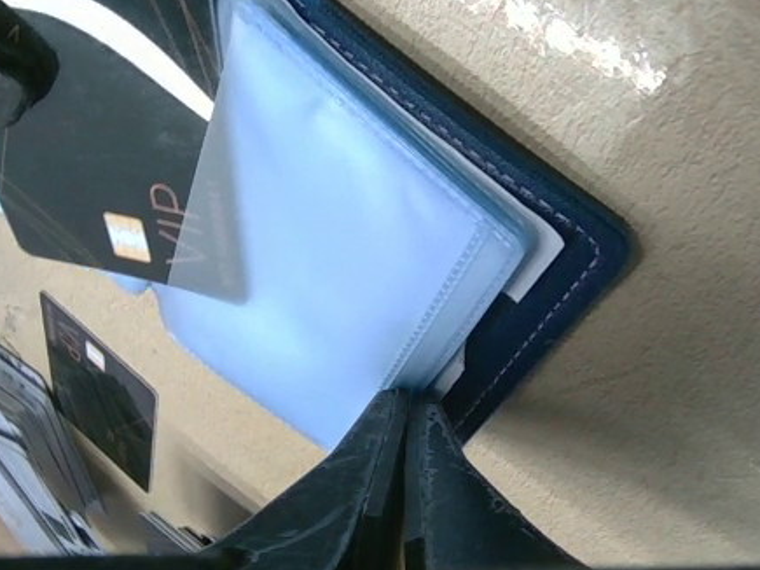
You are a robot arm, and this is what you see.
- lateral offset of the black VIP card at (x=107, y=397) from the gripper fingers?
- Should be 11.3 cm to the left.
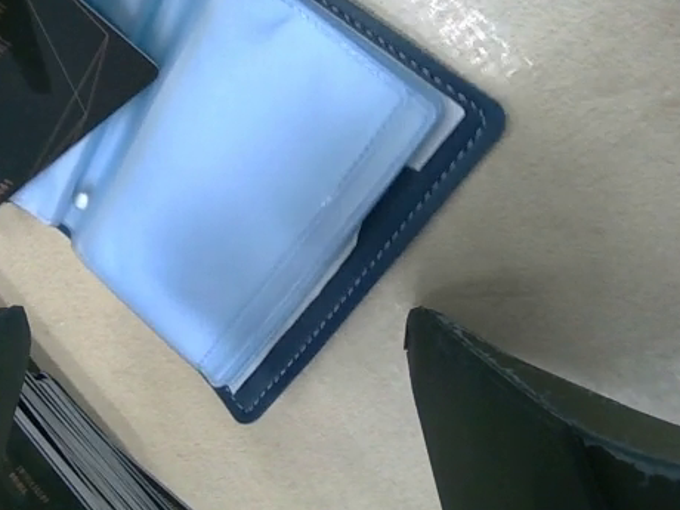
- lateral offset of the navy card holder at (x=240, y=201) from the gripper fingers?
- Should be 0.6 cm to the right.
